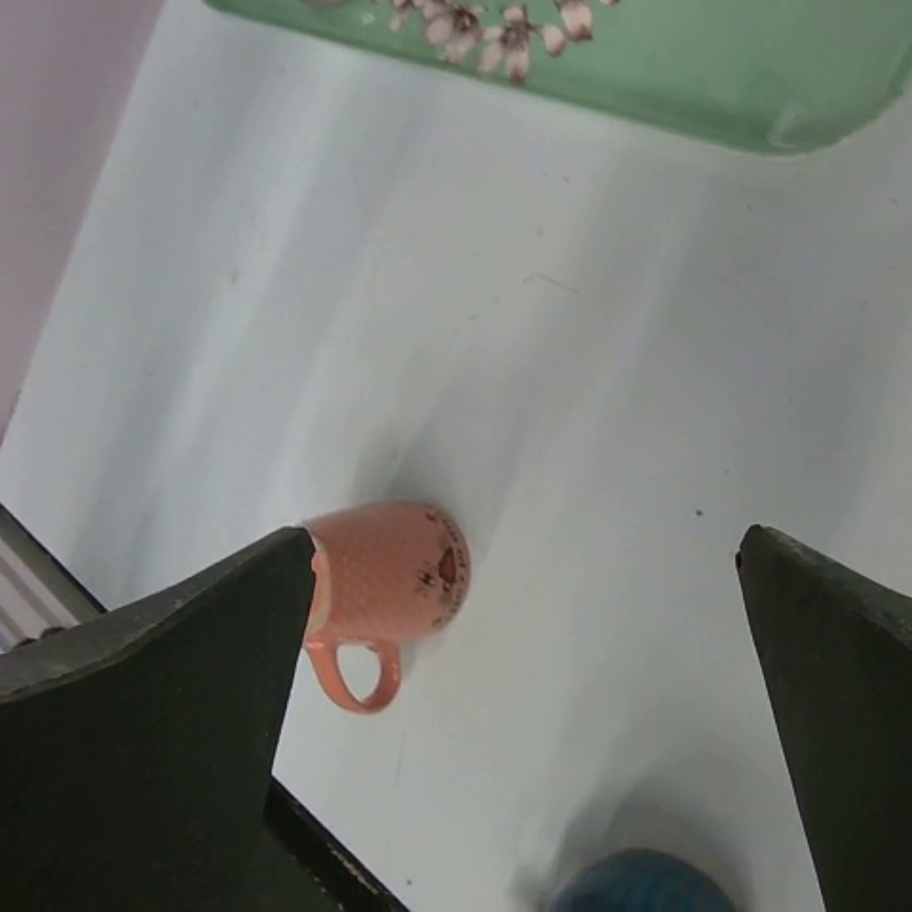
The mug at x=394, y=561 is where the green tray at x=778, y=76 has to end up. Which way does it move, left or right?
Answer:
left
For moving the mug to the green tray at x=778, y=76, state the direction in the image: up or down.
Answer:
up
